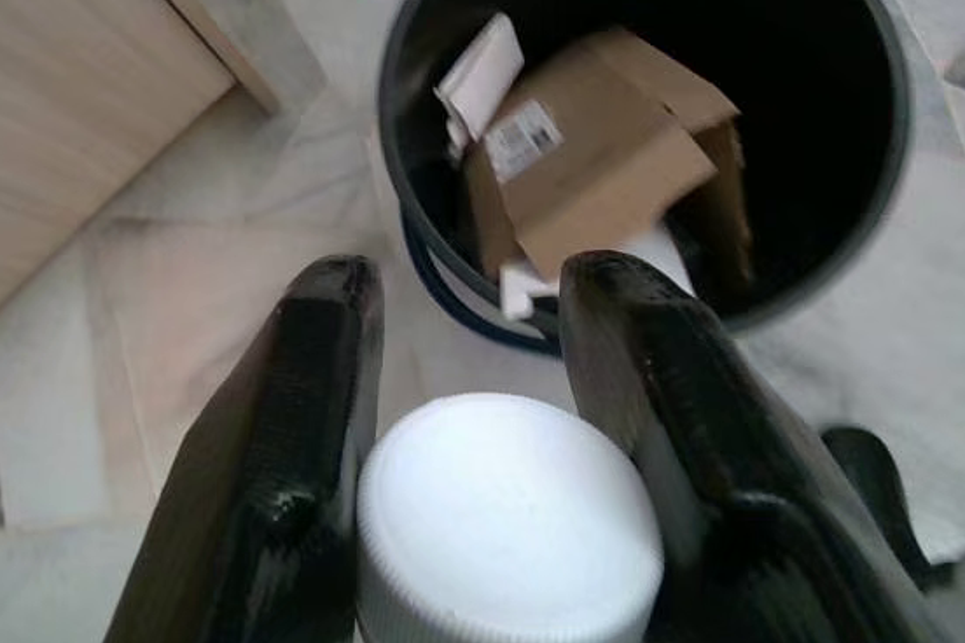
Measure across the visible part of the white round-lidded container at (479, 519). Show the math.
Physical size ≈ 2.7 cm
Edge pixels: (359, 519), (656, 519)
Size in pixels = 656 − 359 = 297 px
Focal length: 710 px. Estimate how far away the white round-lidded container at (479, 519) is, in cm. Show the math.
Distance from the camera = focal length × physical size / size in pixels = 710 × 2.7 / 297 = 6.5 cm
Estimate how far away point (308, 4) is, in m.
0.764
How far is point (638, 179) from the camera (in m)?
0.385
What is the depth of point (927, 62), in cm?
65.4
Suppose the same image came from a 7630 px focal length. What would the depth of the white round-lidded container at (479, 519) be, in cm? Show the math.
Distance from the camera = focal length × physical size / size in pixels = 7630 × 2.7 / 297 = 69.4 cm
